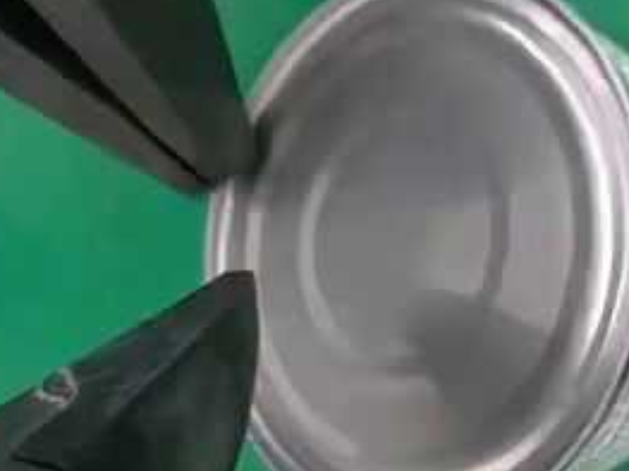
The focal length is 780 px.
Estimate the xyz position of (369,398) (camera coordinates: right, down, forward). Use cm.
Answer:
(0.9, 2.5, 12.2)

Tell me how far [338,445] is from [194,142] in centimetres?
5.4

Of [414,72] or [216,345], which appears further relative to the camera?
[414,72]

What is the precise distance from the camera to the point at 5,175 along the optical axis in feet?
0.86

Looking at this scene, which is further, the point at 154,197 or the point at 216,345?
the point at 154,197

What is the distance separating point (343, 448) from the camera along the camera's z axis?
0.12m

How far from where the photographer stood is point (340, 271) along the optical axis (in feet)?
0.43

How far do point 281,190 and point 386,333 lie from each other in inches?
1.32

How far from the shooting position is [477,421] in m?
0.11

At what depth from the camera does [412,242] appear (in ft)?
0.40

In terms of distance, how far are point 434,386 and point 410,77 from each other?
0.158 ft

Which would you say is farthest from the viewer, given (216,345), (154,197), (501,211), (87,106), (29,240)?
(29,240)

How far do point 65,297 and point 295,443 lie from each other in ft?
0.42

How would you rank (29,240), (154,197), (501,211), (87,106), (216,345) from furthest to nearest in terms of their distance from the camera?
(29,240) → (154,197) → (87,106) → (501,211) → (216,345)

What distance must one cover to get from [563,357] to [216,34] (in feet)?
0.25

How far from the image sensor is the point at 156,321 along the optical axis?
9.1 centimetres

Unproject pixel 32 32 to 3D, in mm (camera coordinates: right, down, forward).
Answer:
(-47, -34, 135)

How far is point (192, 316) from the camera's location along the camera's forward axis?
9.2 cm

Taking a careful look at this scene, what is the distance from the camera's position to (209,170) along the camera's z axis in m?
0.14

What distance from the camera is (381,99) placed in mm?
127

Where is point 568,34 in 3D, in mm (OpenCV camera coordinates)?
(36, -29, 106)

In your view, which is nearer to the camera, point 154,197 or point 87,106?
point 87,106

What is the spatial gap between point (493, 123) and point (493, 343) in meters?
0.03
